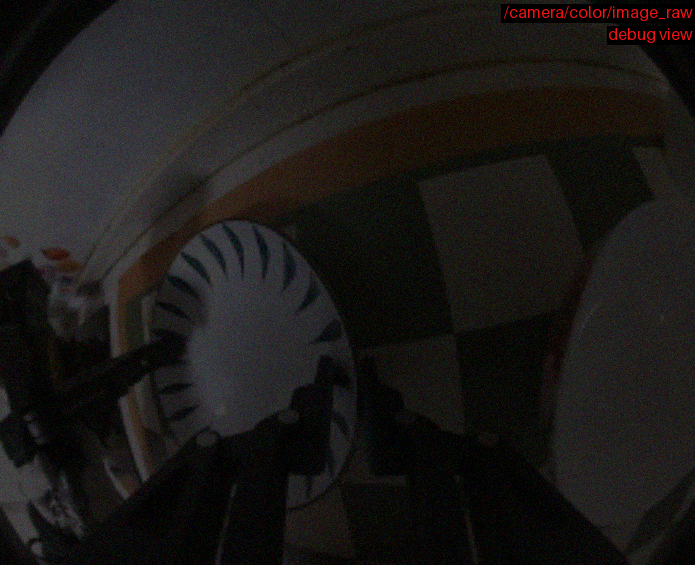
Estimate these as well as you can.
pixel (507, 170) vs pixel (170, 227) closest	pixel (507, 170)
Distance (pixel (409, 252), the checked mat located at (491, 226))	0.040 m
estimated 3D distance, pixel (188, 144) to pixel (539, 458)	0.290 m
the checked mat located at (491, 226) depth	0.106 m
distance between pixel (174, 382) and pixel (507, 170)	0.249 m
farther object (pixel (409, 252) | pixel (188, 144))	pixel (188, 144)
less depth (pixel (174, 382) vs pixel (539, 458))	pixel (539, 458)
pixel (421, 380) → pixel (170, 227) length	0.249 m
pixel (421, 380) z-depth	0.114 m
